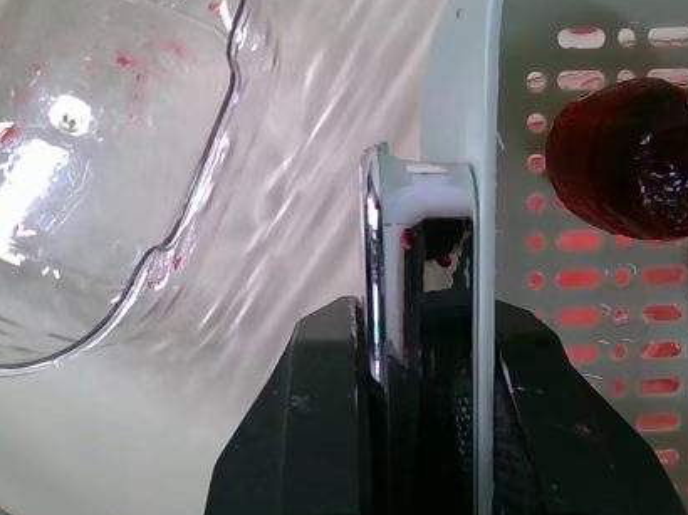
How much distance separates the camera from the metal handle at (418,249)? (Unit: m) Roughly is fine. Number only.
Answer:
0.07
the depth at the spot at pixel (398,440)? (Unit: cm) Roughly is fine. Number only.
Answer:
7
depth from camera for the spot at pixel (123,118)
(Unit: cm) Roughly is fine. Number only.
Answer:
24
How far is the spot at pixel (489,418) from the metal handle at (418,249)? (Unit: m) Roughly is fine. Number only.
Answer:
0.02
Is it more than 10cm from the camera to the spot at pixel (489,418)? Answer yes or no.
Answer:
no
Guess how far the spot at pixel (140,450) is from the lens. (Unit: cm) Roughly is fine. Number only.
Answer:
23
